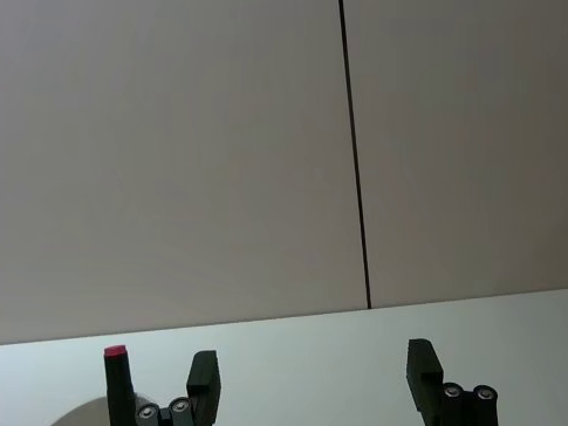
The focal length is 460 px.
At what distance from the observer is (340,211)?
0.520 metres

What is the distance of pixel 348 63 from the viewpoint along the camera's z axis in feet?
1.499

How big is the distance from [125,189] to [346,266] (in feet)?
0.883

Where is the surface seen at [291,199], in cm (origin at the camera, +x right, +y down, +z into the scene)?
(0.8, -1.5, 51.9)

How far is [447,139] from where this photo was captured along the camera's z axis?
0.477m

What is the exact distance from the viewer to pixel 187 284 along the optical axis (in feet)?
1.885

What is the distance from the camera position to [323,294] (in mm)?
566

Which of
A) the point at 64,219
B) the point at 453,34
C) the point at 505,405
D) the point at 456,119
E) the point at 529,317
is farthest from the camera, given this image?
the point at 64,219

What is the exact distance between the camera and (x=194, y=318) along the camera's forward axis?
0.594 metres

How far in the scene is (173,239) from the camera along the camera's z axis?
551mm

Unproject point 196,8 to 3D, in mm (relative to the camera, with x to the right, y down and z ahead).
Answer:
(-84, -196, 448)

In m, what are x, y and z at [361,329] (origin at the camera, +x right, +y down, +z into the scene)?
(0.091, 0.136, 0.533)

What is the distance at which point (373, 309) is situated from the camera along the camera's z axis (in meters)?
0.567

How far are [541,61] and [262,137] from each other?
11.25 inches

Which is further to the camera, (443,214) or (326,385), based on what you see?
(443,214)

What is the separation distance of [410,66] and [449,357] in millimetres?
300

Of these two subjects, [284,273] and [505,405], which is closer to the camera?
[505,405]

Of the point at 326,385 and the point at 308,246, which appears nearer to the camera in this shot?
the point at 326,385

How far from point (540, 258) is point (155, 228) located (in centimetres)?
45.1

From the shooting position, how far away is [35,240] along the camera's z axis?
22.19 inches

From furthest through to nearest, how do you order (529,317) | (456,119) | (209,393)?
1. (529,317)
2. (456,119)
3. (209,393)

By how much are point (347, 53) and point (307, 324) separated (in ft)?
1.027

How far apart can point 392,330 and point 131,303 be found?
32.7cm
